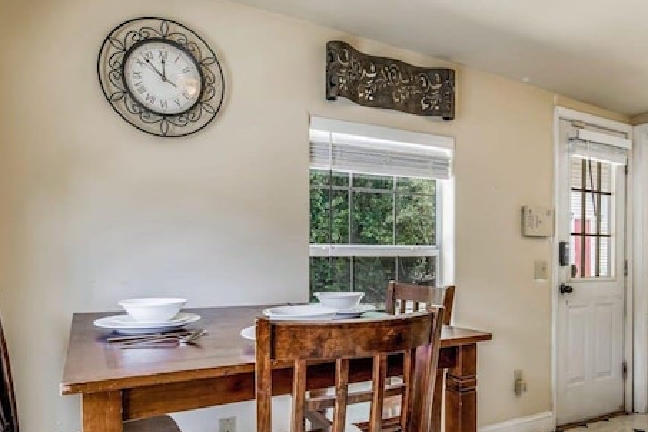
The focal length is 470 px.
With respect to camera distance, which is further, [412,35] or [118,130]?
[412,35]

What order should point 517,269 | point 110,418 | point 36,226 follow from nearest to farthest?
point 110,418, point 36,226, point 517,269

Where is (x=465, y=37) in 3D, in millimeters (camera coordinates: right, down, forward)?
(744, -923, 2481)

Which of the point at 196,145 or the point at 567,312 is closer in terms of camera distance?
the point at 196,145

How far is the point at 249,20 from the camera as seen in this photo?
7.41ft

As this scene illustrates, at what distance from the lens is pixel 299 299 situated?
7.40 ft

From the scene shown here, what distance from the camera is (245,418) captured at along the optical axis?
2070mm

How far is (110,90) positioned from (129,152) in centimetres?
24

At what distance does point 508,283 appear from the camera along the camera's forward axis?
2921 millimetres

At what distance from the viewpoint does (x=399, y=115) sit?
2.63 metres

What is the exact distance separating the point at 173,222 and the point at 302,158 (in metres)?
0.67

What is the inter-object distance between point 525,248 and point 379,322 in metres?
2.35

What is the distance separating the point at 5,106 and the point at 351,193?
4.87 ft

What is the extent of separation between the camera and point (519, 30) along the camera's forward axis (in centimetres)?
237

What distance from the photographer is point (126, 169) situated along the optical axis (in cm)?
198

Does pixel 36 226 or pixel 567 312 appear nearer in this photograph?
pixel 36 226

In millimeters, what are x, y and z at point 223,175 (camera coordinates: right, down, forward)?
(-438, -176, 2151)

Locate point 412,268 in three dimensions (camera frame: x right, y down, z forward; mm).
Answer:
(517, 304, 2678)

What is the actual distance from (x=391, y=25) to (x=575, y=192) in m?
1.92

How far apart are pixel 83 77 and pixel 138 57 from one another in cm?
22

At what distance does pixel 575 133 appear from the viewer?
327 centimetres

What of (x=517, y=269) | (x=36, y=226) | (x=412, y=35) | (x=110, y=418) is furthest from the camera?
(x=517, y=269)

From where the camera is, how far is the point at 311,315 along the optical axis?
5.00ft
